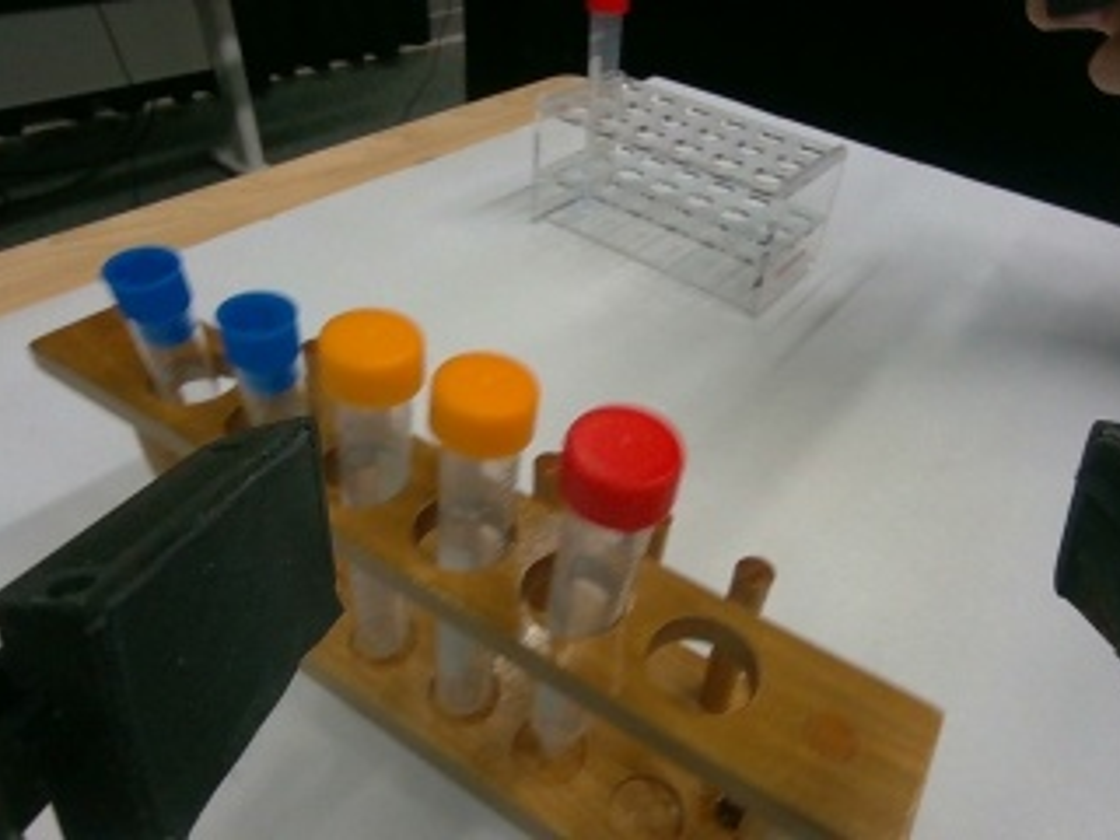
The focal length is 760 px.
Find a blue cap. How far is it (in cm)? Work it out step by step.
Position in the image: (260, 313)
Opposite edges: (259, 292), (259, 390)
Size in the image = 390 − 292 = 98 px
Actual size ≈ 2.1 cm
Depth = focal length × actual size ÷ size in the image = 760 × 2.1 ÷ 98 = 16.3 cm
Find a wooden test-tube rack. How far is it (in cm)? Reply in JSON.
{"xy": [785, 754], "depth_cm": 13.7}
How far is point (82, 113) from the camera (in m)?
1.866
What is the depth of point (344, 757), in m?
0.212
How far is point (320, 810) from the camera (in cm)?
20.2
